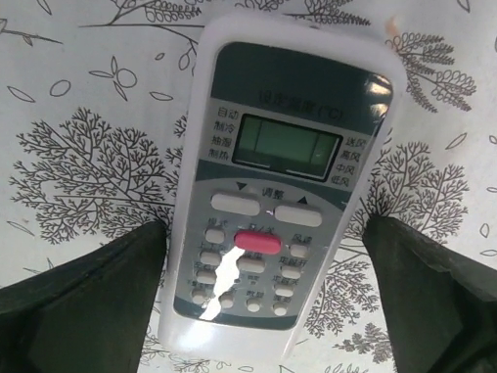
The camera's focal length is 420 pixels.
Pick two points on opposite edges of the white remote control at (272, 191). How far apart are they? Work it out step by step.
Real size ≈ 5.3 cm
Opposite edges: (180, 177), (356, 204)
Size in pixels = √((356 − 180)² + (204 − 177)²) = 178 px
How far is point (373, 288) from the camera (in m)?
0.169
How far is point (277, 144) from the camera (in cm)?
11.5
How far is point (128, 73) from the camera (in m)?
0.120
